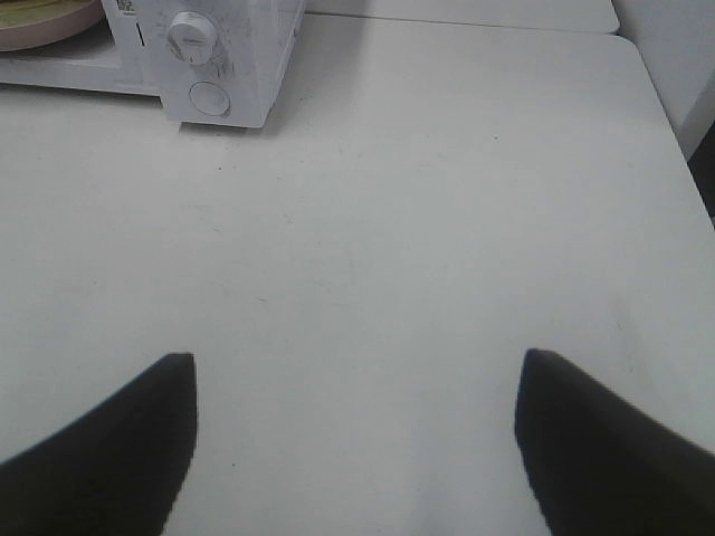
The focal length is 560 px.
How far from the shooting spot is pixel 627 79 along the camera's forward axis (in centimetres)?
62.5

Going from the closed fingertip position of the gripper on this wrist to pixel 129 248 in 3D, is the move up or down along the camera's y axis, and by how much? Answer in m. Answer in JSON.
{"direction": "up", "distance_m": 0.029}

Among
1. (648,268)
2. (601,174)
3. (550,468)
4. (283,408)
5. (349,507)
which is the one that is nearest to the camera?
(550,468)

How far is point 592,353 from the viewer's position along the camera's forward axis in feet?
1.32

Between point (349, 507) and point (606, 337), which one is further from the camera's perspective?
point (606, 337)

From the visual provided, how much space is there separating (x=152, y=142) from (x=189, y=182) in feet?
0.23

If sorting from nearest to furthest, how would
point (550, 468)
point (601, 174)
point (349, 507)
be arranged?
point (550, 468), point (349, 507), point (601, 174)

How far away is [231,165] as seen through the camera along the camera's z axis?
1.687ft

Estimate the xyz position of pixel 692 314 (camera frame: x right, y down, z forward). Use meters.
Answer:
(0.254, 0.052, 0.427)

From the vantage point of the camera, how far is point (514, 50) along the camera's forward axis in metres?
0.66

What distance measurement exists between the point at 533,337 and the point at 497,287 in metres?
0.05

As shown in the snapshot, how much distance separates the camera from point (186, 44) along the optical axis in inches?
17.42

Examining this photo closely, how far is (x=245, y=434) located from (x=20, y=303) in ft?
0.66

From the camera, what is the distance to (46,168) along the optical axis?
1.659 feet

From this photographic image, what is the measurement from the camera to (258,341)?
399 millimetres

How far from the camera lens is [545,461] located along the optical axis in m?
0.11

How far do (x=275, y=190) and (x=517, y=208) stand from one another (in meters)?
0.21

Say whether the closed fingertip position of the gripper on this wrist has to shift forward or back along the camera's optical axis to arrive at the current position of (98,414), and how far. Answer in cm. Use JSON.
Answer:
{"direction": "back", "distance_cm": 3.1}

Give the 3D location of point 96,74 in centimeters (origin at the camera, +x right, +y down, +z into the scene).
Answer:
(-24.2, -15.9, 52.2)

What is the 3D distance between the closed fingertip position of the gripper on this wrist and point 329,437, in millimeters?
254

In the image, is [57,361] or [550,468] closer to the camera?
[550,468]

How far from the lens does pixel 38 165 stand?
508mm

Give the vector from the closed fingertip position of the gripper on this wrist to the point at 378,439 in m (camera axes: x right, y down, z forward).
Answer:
(0.013, 0.092, 0.236)

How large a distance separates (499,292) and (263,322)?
0.18 m

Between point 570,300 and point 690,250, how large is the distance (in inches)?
4.94

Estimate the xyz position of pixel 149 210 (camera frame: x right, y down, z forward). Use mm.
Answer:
(-177, -30, 477)

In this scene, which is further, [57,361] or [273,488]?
[57,361]
